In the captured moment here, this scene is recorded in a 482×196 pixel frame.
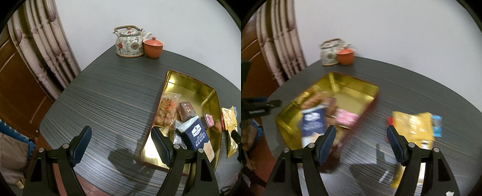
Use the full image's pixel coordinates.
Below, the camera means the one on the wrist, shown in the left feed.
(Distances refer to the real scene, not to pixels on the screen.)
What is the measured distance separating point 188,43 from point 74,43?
0.828 meters

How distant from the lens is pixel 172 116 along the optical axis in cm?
16.0

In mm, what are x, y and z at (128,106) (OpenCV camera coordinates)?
(19, 11, 224)

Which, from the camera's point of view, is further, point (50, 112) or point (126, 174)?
point (50, 112)

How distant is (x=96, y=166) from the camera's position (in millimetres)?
151

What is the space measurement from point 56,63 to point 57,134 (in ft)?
2.356

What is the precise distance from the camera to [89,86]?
0.920ft

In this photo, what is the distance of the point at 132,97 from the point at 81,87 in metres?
0.168

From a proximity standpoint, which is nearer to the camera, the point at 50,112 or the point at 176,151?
the point at 176,151

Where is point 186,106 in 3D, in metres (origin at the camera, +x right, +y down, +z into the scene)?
(0.151, 0.010, 0.174)

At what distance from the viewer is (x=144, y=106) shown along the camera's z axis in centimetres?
22.0

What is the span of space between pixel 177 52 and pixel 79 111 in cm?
50.7

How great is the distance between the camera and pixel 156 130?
0.325 feet

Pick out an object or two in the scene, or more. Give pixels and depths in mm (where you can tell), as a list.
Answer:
- gold tin (186,84): 221 mm
- pink packet (208,121)
- bench (108,96): 248 mm

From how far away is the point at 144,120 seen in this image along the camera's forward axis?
199 millimetres

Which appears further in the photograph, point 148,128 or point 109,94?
point 109,94

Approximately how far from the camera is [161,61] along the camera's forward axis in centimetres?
32.7

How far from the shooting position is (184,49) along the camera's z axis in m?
0.322
